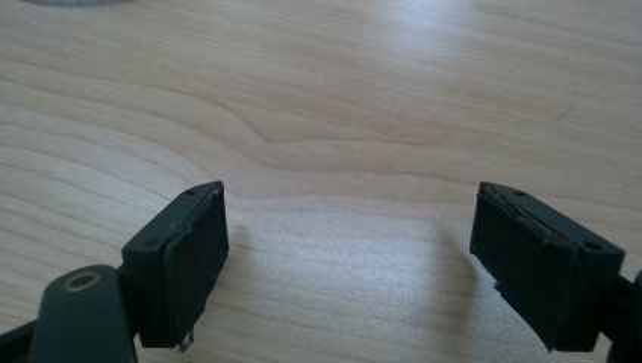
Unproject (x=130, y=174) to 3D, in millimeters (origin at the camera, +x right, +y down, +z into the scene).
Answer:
(-69, -2, 119)

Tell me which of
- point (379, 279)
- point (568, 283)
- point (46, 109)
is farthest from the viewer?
point (46, 109)

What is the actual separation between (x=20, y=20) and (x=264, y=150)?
141mm

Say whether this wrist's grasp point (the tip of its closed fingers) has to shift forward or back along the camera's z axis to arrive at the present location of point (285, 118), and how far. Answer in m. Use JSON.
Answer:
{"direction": "forward", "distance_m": 0.019}

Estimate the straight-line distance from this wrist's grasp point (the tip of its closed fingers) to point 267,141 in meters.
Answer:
0.039

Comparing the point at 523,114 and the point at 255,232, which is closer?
the point at 255,232

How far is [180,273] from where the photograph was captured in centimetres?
6.5

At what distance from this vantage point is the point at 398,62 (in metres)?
0.146

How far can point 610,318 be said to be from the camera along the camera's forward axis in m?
0.059

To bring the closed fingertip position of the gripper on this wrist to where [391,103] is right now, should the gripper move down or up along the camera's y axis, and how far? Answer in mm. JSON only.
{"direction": "up", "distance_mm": 38}

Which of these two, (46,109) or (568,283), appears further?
(46,109)

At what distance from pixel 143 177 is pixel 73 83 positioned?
0.060 meters

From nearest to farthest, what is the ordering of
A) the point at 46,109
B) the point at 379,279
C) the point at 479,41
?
1. the point at 379,279
2. the point at 46,109
3. the point at 479,41

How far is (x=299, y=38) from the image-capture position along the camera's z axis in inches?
6.00

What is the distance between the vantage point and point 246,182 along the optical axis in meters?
0.118

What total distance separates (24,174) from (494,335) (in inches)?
6.57

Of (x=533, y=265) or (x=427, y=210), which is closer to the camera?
(x=533, y=265)

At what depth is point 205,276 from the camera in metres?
0.075

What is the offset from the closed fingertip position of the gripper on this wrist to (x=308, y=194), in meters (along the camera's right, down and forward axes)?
(-0.013, -0.002, 0.004)

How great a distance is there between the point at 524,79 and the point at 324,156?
9.7 cm

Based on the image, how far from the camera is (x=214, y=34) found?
15.3cm

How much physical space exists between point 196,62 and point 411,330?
0.443 ft

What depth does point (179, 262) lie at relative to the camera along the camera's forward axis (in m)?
0.064

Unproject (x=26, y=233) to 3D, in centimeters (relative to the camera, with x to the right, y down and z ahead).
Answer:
(-9.7, 1.7, 10.8)

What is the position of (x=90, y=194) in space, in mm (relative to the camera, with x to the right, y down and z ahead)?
(-81, 5, 115)

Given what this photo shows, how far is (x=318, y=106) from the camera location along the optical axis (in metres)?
0.134

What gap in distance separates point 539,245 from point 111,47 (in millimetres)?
178
